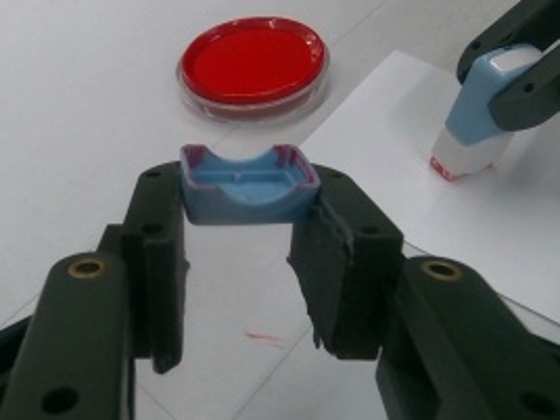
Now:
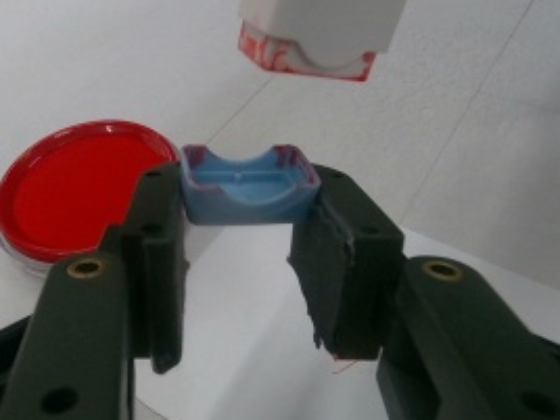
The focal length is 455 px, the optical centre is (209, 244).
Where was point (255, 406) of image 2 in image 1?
[389, 197]
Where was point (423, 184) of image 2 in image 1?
hidden
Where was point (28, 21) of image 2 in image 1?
out of view
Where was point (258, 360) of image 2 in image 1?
[389, 172]
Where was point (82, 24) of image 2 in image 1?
out of view
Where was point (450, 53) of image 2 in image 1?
out of view
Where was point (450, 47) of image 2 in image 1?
out of view
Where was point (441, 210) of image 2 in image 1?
hidden
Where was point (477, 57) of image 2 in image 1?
out of view
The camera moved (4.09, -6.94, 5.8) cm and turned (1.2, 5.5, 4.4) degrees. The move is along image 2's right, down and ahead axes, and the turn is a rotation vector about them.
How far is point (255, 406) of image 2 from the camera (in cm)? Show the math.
In image 1: (389, 197)
Lens distortion: small
Without the rotation = (389, 197) rotated by (-1.2, -5.5, -4.4) degrees = (336, 196)
Parallax in y = 196 - 406 = -210 px
Pixels from centre = 196 - 244 = -48 px
Depth = (focal length * move down - pixels from centre * move ahead) / parallax = (455 * (-6.94) - (-48) * 5.8) / (-210) = (-3157.7 - (-278.4)) / (-210) = -2879.3 / (-210) = 13.7 cm
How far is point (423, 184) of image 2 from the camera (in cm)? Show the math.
In image 1: hidden, so can't triangulate
Depth by eye ~ 18.2 cm
